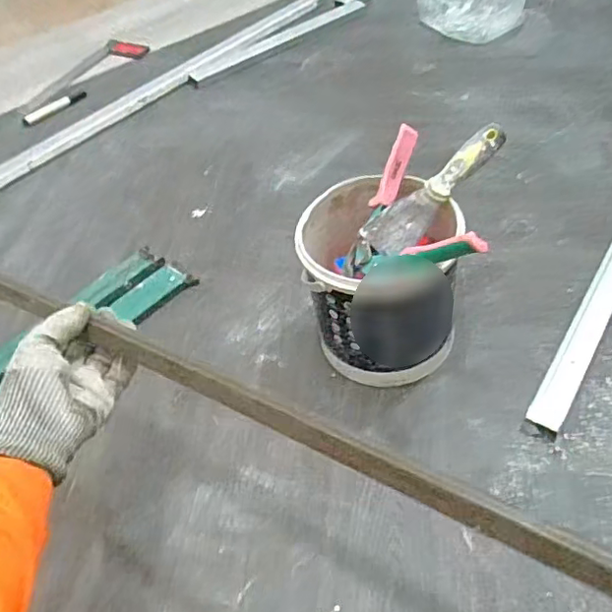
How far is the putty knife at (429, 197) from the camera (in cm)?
66.3
